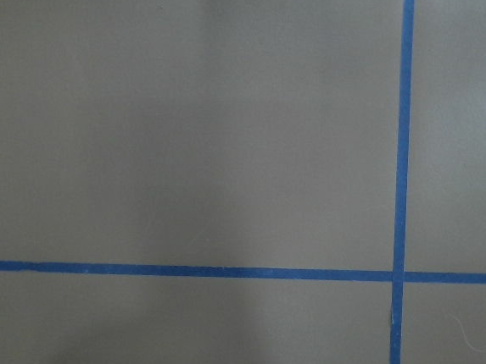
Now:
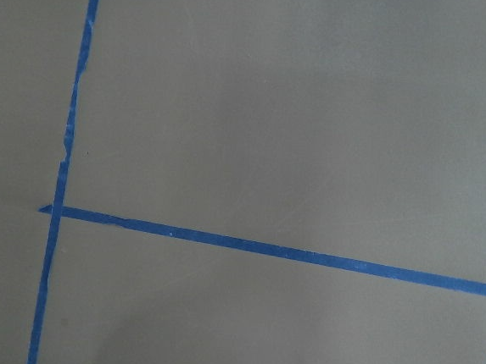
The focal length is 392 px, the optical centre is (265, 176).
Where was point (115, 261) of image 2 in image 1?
[35, 305]
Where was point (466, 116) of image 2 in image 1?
[341, 126]
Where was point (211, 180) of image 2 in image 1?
[118, 214]
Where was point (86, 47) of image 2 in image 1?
out of view
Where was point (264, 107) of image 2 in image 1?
[159, 138]
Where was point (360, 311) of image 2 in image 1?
[273, 312]
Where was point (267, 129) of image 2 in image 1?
[165, 159]
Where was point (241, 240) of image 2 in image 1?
[155, 266]
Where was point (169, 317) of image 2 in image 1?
[96, 350]
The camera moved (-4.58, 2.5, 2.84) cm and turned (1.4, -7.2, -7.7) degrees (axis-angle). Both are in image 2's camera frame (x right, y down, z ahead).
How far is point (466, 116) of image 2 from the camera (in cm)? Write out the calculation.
Same point in image 1: (341, 126)
Lens distortion: small
With the camera's turn undone = (341, 126) rotated by (-1.4, 7.2, 7.7) degrees = (399, 148)
Disparity in x = 399 - 466 = -67 px
Pixels from centre = 399 - 265 = 134 px
Depth = (focal length · move right - pixels from centre · move ahead) / disparity = (392 · (-4.58) - 134 · 2.84) / (-67) = (-1795.36 - 380.56) / (-67) = -2175.92 / (-67) = 32.5 cm
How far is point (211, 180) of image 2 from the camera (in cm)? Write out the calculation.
Same point in image 1: (118, 214)
Lens distortion: small
With the camera's turn undone = (118, 214) rotated by (-1.4, 7.2, 7.7) degrees = (167, 206)
Disparity in x = 167 - 211 = -44 px
Pixels from centre = 167 - 265 = -98 px
Depth = (focal length · move right - pixels from centre · move ahead) / disparity = (392 · (-4.58) - (-98) · 2.84) / (-44) = (-1795.36 - (-278.32)) / (-44) = -1517.04 / (-44) = 34.5 cm
